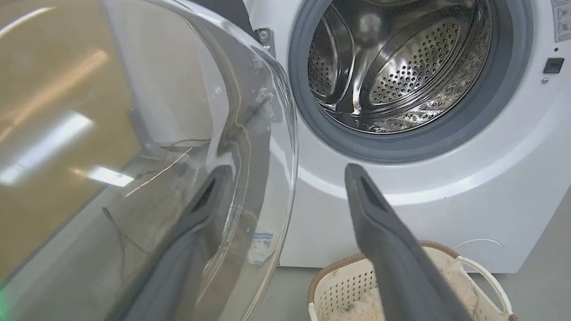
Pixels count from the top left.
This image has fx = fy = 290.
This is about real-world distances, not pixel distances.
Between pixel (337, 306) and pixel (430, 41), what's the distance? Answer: Estimated: 25.0 in.
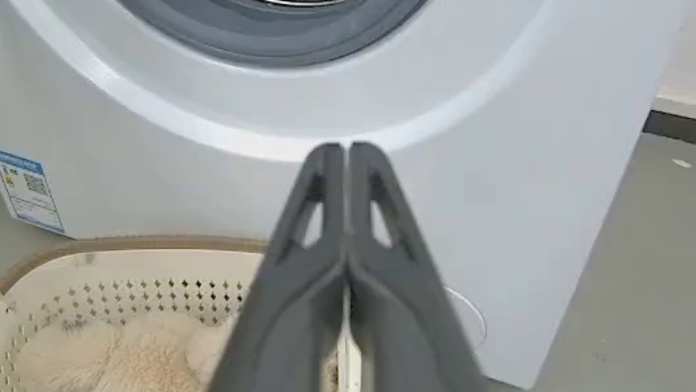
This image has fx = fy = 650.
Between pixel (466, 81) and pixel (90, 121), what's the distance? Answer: Estimated: 13.9 in.
